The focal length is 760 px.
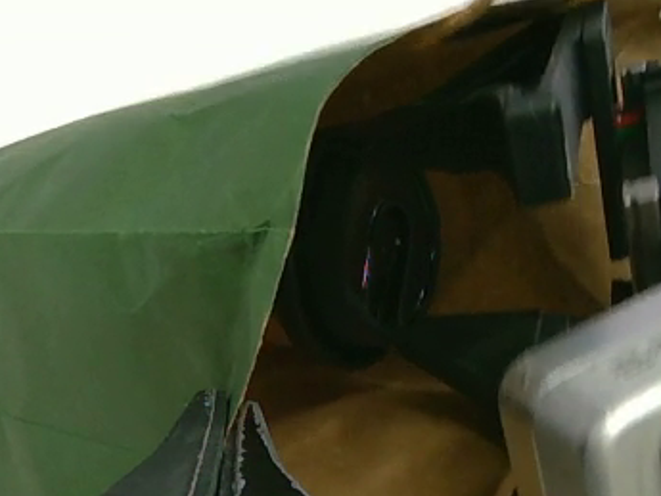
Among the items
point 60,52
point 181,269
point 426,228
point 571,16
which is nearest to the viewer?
point 181,269

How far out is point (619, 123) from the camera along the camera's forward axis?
0.206 metres

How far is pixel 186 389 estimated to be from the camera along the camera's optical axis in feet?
0.481

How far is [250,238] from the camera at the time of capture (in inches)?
5.19

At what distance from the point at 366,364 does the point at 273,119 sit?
0.136 m

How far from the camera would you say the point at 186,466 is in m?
0.101

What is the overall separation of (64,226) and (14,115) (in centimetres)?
35.0

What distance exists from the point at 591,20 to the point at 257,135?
3.84 inches

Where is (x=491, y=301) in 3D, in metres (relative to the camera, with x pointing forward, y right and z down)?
(0.262, 0.054, 0.019)

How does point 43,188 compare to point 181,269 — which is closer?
point 181,269

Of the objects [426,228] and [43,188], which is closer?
[43,188]

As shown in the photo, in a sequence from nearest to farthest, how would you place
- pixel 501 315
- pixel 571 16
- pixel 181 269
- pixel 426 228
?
pixel 181 269 < pixel 571 16 < pixel 501 315 < pixel 426 228

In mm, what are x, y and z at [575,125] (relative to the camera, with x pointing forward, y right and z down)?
(170, 52, -26)

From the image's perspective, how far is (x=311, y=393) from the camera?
0.297 metres

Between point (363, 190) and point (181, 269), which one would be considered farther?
point (363, 190)

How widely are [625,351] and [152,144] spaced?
0.353 ft

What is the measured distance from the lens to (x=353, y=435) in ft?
0.926

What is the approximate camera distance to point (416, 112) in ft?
0.745

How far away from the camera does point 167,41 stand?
0.575m

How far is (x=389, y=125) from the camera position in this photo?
0.238 metres

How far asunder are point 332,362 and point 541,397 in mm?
152

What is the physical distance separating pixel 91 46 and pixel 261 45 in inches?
5.55

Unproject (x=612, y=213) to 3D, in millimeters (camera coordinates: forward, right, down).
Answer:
(195, 69, -8)
